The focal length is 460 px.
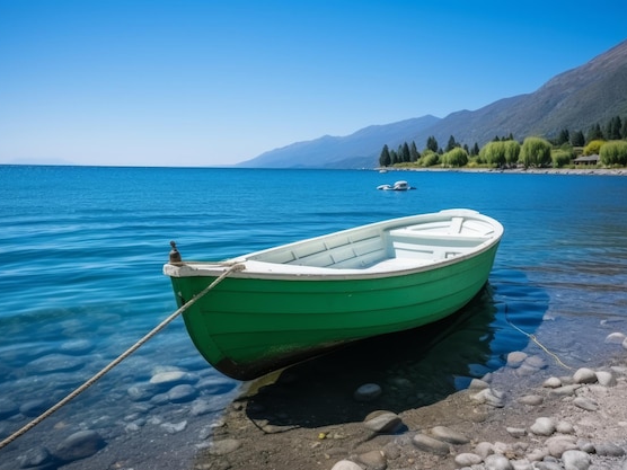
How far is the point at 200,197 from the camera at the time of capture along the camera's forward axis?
51864 mm

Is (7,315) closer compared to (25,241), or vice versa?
(7,315)

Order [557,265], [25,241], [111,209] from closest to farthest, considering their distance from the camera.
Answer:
[557,265]
[25,241]
[111,209]

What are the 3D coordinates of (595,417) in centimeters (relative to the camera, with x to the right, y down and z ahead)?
(351, 228, 588)

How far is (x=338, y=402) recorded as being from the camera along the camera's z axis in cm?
641

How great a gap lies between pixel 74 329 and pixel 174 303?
2.49 meters

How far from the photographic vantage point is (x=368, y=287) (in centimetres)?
670

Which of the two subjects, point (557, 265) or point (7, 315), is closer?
point (7, 315)

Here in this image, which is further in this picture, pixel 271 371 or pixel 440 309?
pixel 440 309

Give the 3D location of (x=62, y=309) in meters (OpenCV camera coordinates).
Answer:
(-6.00, 1.78, 10.91)

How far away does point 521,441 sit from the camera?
212 inches

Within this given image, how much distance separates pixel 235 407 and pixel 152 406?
1.16m

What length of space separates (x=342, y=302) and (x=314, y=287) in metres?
0.56

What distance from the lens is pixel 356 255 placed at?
1098cm

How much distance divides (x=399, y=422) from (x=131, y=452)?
325cm

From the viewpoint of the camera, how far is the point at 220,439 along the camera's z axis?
5.66m

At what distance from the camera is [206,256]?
59.3ft

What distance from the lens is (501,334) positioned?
369 inches

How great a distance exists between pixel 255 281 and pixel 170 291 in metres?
7.79

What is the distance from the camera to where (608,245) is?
20481 millimetres

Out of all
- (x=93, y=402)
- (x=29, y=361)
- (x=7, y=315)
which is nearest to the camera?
(x=93, y=402)

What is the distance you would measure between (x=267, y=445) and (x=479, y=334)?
5.50m

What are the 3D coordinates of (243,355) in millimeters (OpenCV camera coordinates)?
(-959, 1638, 6263)
